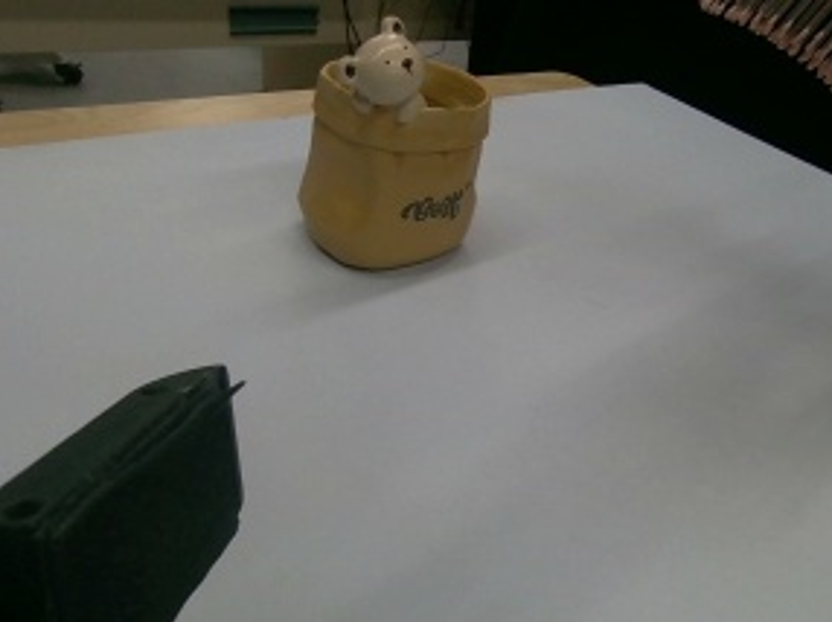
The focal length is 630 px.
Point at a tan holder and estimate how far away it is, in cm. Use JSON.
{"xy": [385, 190], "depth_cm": 27.1}
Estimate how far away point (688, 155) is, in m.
0.50
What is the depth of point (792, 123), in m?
1.17
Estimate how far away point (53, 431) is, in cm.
19.8
